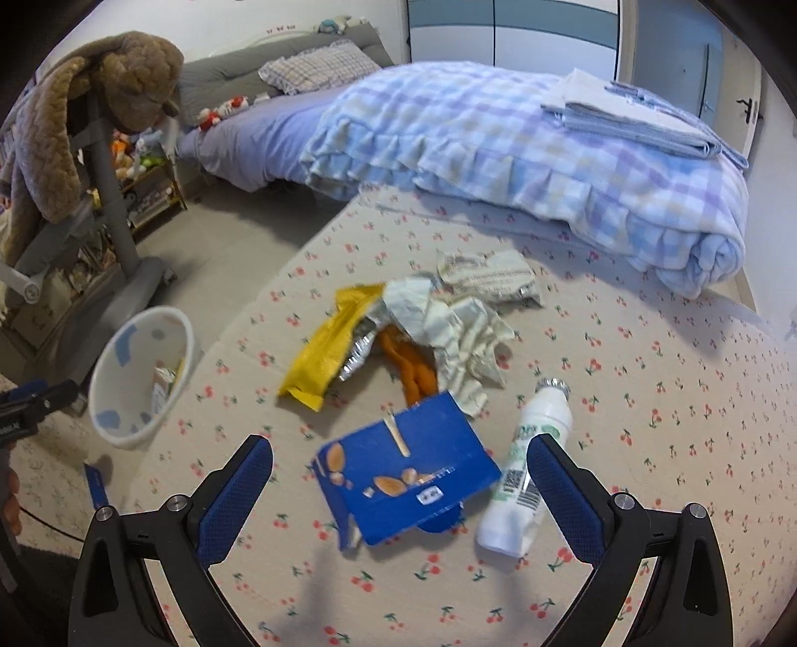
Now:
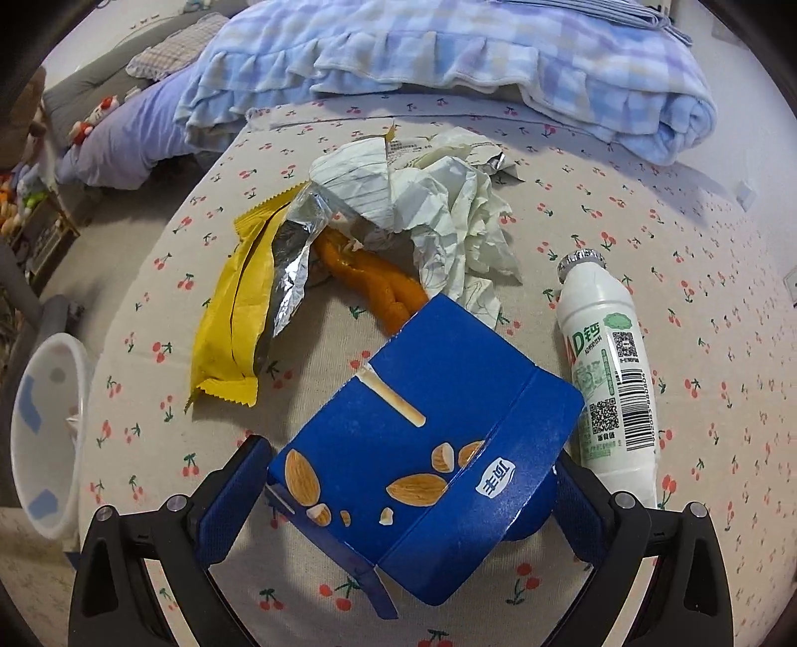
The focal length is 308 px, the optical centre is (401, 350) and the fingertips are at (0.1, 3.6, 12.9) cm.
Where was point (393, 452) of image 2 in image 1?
[386, 462]
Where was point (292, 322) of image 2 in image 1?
[352, 376]
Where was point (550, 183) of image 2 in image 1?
[568, 310]
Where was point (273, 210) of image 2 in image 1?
[362, 295]
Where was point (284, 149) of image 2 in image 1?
[382, 234]
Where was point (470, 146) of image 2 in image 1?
[511, 273]
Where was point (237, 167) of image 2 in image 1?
[345, 238]
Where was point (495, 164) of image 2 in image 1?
[525, 292]
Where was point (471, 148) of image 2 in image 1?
[510, 275]
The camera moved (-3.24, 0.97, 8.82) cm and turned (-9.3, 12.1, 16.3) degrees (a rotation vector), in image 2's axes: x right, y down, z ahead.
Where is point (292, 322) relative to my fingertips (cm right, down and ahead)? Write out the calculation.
In image 1: (352, 376)
Lens distortion: too large to triangulate
Depth by eye ≈ 13.7 cm
Right of the camera ≈ -5.1 cm
Down from the camera ≈ -1.3 cm
From the fingertips = (right, down, depth) − fingertips = (-5.1, -1.3, 13.7) − (0.1, 3.6, 12.9) = (-5.2, -4.9, 0.8) cm
Between the fingers? no
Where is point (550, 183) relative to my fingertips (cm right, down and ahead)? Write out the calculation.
In image 1: (568, 310)
Lens distortion: too large to triangulate
Depth by eye ≈ 18.7 cm
Right of the camera ≈ 11.3 cm
Down from the camera ≈ -12.6 cm
From the fingertips = (right, down, depth) − fingertips = (11.3, -12.6, 18.7) − (0.1, 3.6, 12.9) = (11.2, -16.2, 5.8) cm
Between the fingers? no
